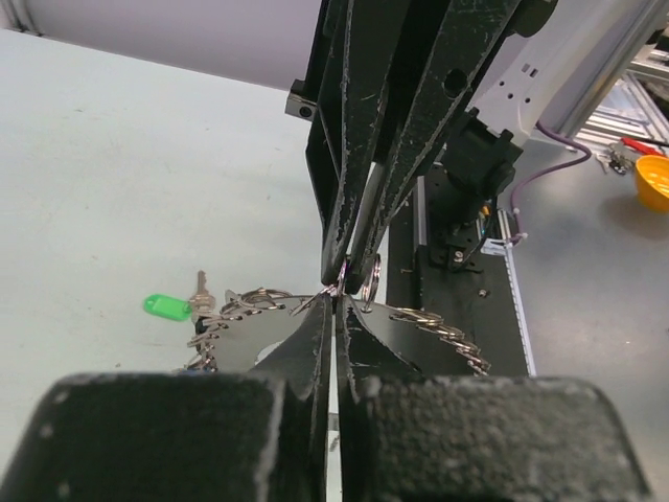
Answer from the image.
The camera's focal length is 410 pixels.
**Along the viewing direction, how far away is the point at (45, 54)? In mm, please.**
653

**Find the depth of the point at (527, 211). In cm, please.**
61.4

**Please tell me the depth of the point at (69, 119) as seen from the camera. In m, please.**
0.567

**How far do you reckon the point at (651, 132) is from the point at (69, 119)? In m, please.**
1.084

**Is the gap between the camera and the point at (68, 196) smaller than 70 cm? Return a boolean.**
true

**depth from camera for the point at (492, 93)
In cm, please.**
44.1

